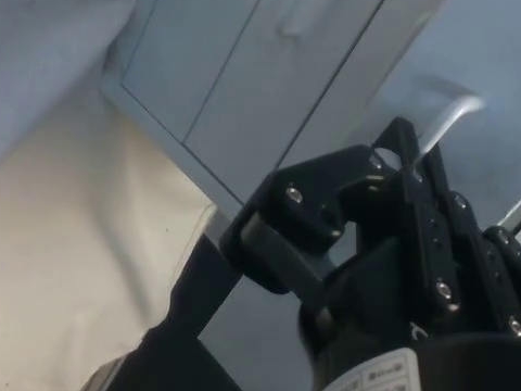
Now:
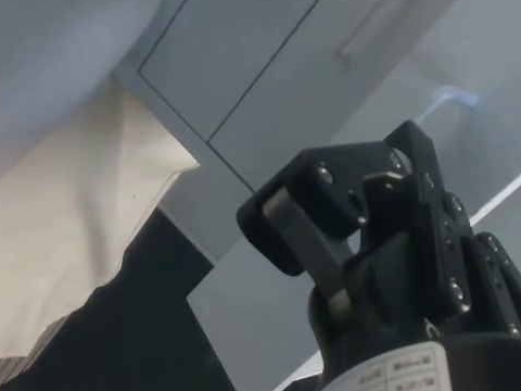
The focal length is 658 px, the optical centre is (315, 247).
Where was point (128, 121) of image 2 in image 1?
[131, 145]
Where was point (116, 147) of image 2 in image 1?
[124, 169]
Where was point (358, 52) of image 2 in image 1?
[309, 32]
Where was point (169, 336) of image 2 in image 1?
[233, 385]
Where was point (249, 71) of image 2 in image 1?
[213, 67]
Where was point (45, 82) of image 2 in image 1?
[14, 87]
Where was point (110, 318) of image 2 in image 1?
[173, 366]
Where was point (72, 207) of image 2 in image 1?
[92, 234]
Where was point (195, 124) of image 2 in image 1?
[172, 128]
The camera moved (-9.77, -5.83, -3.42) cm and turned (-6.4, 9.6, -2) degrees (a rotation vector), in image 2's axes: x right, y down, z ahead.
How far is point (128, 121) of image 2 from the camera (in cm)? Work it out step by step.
In image 1: (131, 145)
Lens distortion: small
Corrected for the turn = (131, 145) rotated by (6.4, -9.6, 2) degrees = (4, 50)
Shift in x = 4 - 128 = -124 px
Pixels from centre = 4 - 315 = -311 px
Depth = (focal length × move right - pixels from centre × move ahead) / shift = (658 × (-9.77) - (-311) × (-3.42)) / (-124) = (-6428.66 - 1063.62) / (-124) = -7492.28 / (-124) = 60.4 cm
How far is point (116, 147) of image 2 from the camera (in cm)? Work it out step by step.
In image 1: (124, 169)
Lens distortion: small
Corrected for the turn = (124, 169) rotated by (6.4, -9.6, 2) degrees = (-4, 76)
Shift in x = -4 - 116 = -120 px
Pixels from centre = -4 - 315 = -319 px
Depth = (focal length × move right - pixels from centre × move ahead) / shift = (658 × (-9.77) - (-319) × (-3.42)) / (-120) = (-6428.66 - 1090.98) / (-120) = -7519.64 / (-120) = 62.7 cm
